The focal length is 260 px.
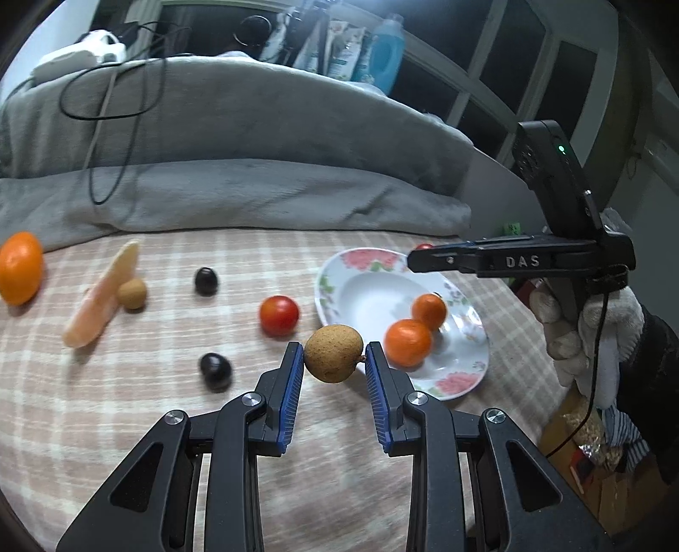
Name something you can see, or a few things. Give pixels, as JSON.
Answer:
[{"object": "checked sheet", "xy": [127, 424]}, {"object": "dark window", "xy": [515, 57]}, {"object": "detergent bottle", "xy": [384, 51]}]

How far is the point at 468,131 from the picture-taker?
4.151 feet

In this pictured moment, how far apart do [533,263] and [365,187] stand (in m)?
0.280

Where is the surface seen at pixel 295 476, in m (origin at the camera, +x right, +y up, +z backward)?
(-0.024, -0.116, -0.124)

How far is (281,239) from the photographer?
0.302 metres

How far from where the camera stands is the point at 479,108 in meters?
1.152

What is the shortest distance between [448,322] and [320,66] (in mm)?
446

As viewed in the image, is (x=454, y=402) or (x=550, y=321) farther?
(x=454, y=402)

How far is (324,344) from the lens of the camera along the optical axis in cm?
11.6

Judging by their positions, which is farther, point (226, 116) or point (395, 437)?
point (226, 116)

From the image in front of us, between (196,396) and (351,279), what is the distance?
0.172 metres

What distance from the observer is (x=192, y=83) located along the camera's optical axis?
0.191 meters

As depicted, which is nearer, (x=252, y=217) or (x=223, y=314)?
(x=223, y=314)

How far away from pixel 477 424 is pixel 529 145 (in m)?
0.164

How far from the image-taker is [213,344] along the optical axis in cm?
17.8

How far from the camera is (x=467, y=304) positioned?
261 mm

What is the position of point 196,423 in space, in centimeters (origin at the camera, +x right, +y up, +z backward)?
(-4.5, -4.6, -6.7)

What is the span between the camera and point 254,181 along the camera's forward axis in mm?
280
